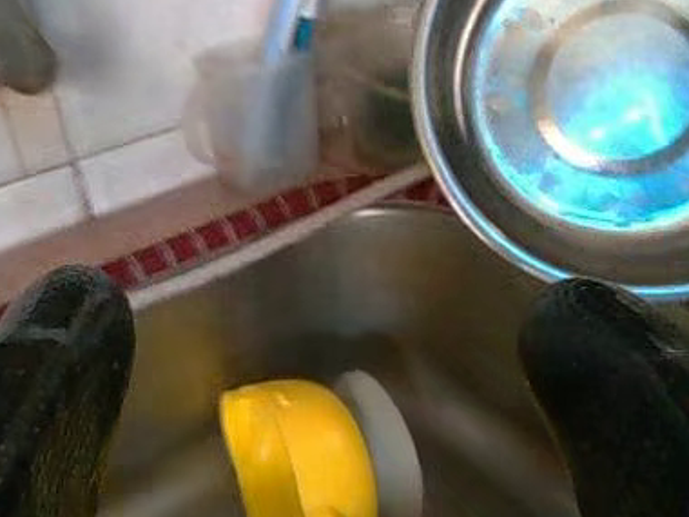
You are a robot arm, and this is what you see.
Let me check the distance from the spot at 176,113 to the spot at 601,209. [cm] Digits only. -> 27.0
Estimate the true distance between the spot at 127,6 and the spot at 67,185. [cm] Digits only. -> 10.7
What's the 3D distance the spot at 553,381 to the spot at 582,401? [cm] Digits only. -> 0.8
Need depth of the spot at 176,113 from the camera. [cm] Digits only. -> 44.0
